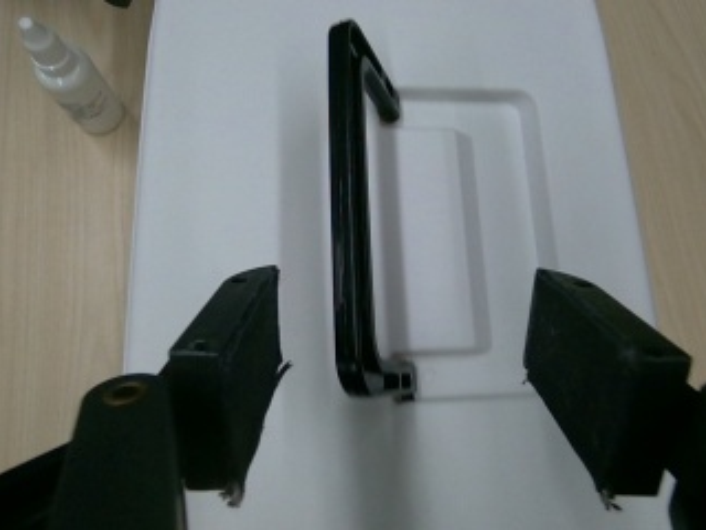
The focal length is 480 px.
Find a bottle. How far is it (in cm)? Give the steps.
Pixel: (69, 78)
Edges: (49, 89), (87, 56)
Size in pixels = √((87 - 49)² + (89 - 56)²) = 50 px
Physical size ≈ 2.8 cm
Depth = focal length · physical size / size in pixels = 480 · 2.8 / 50 = 26.9 cm
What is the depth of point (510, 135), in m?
0.179
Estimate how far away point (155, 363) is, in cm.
13.9
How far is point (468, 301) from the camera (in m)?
0.160
